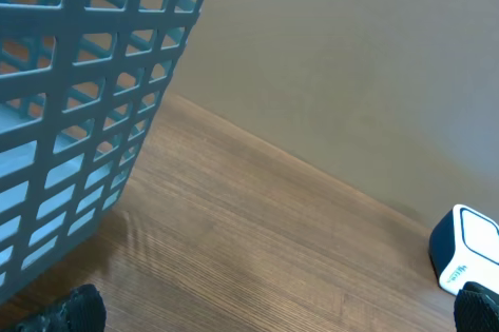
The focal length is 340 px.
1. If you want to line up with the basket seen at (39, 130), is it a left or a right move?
left
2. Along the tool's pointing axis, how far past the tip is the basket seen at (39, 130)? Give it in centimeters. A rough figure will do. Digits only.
6
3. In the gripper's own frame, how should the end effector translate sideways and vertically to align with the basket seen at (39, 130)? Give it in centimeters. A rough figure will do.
10 to the left, 3 up
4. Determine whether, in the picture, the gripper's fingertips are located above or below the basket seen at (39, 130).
below
